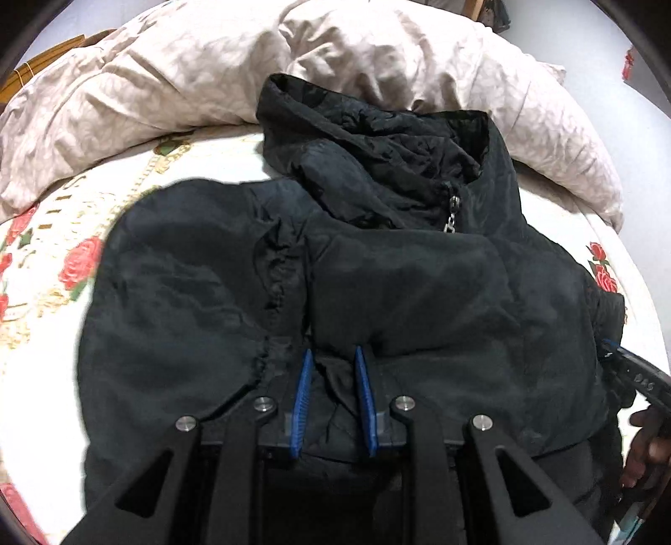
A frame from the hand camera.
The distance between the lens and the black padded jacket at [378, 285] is 117mm.
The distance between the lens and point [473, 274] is 122mm.
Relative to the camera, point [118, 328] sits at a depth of 89mm.
